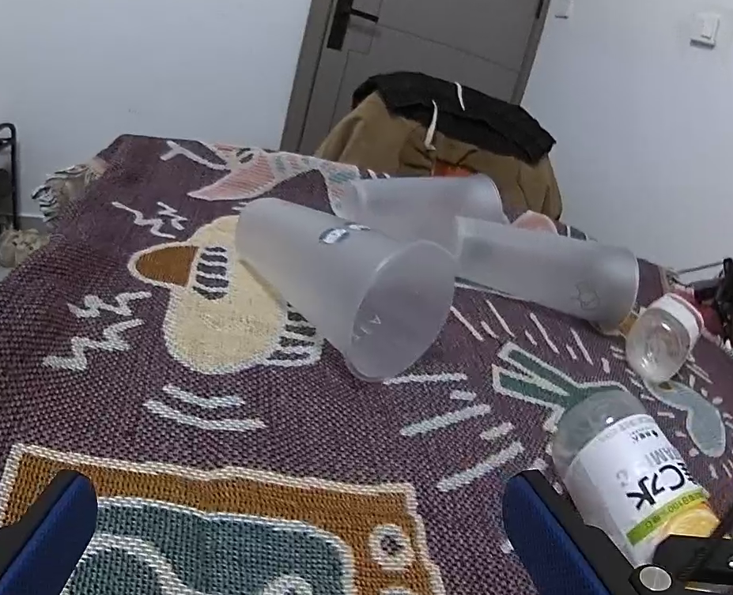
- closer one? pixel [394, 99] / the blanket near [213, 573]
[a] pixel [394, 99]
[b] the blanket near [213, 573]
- [b]
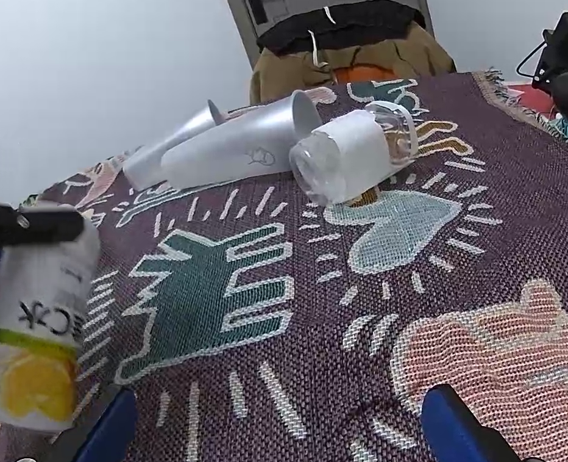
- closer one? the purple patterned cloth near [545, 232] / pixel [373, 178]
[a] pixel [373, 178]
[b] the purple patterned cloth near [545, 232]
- [b]
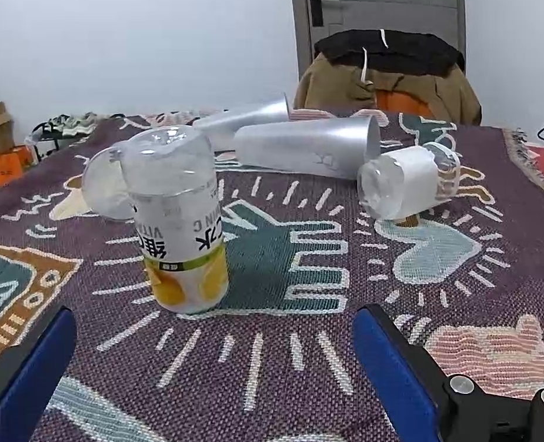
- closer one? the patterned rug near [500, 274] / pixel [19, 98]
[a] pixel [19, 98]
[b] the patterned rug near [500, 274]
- [b]
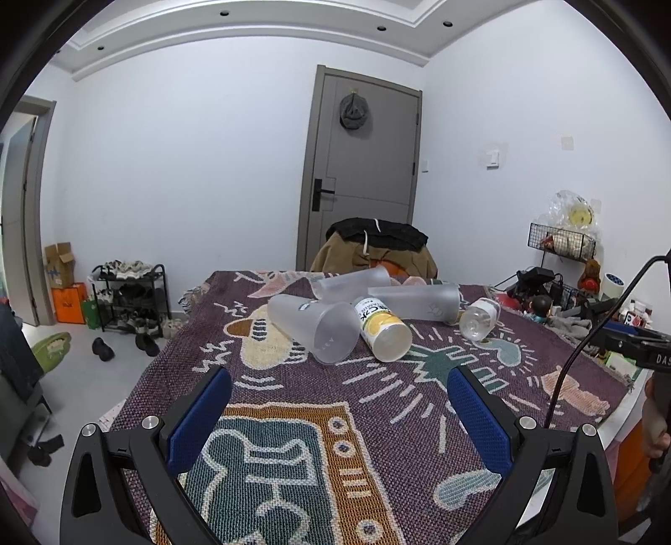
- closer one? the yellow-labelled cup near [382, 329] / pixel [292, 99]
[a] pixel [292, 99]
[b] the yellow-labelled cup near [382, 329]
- [b]
